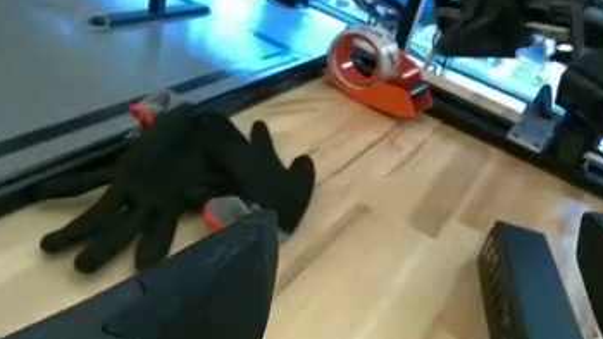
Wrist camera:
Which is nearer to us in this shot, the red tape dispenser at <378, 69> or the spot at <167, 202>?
spot at <167, 202>
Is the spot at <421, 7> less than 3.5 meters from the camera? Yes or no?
Yes
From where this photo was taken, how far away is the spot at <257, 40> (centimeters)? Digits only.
310.0
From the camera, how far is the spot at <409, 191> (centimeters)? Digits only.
60.3
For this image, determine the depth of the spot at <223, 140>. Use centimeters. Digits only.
56.2
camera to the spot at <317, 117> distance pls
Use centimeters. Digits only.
69.8
